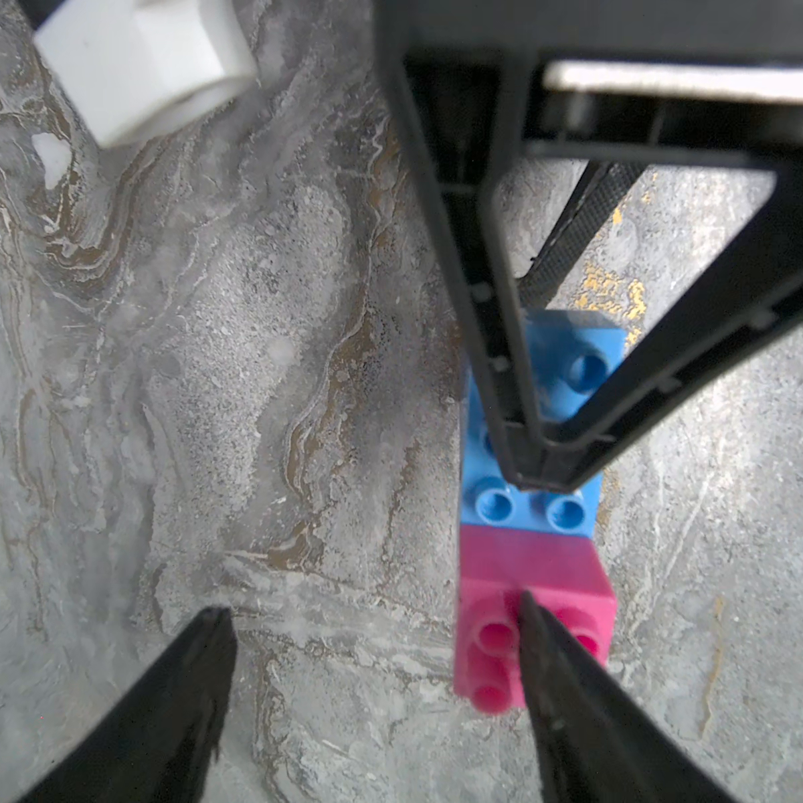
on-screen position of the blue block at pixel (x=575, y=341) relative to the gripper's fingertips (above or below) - Above.
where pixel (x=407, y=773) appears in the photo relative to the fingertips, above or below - Below.
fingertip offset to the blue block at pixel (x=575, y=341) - 4.3 centimeters to the right, 5.1 centimeters up, 2.8 centimeters forward.
